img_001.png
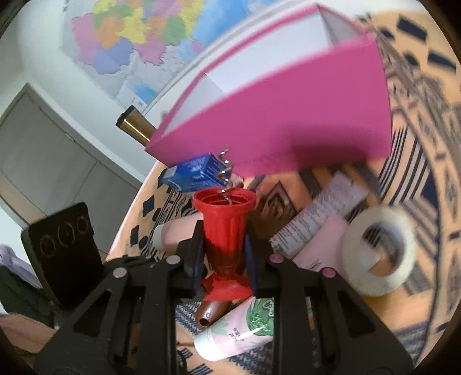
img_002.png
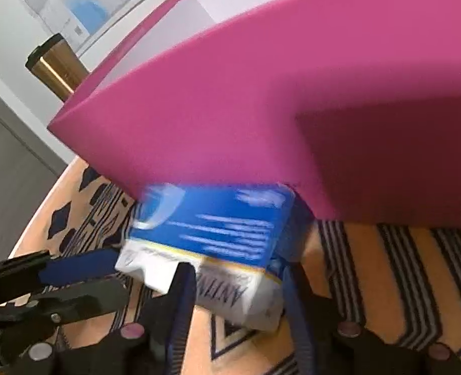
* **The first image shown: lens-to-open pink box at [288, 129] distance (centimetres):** 12.8
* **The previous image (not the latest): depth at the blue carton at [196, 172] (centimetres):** 19.0
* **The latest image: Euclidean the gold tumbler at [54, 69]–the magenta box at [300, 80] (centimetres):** 49.0
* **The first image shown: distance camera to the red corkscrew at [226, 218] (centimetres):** 8.9
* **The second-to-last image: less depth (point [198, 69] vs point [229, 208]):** point [229, 208]
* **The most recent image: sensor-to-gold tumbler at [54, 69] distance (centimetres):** 42.4
